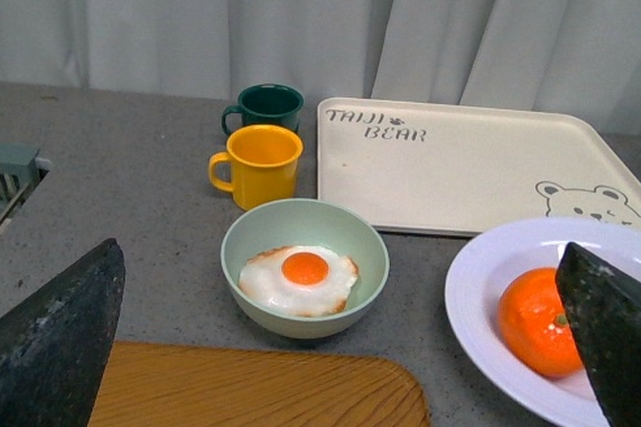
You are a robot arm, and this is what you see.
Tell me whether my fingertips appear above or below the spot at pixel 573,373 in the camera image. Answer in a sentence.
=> The fingertips appear above the spot at pixel 573,373 in the camera image.
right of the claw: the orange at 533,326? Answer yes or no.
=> yes
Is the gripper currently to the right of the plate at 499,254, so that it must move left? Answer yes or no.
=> no
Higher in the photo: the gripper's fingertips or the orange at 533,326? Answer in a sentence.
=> In the photo, the gripper's fingertips appear higher than the orange at 533,326.
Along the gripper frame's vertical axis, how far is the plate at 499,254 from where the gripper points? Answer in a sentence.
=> Move the gripper 23.5 cm down.
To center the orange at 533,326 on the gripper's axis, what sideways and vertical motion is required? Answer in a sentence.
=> Shift 17.0 cm right and 22.6 cm down.
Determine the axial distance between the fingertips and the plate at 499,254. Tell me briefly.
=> Estimated 28.1 cm.
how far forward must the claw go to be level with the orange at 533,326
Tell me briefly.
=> 19.0 cm more.
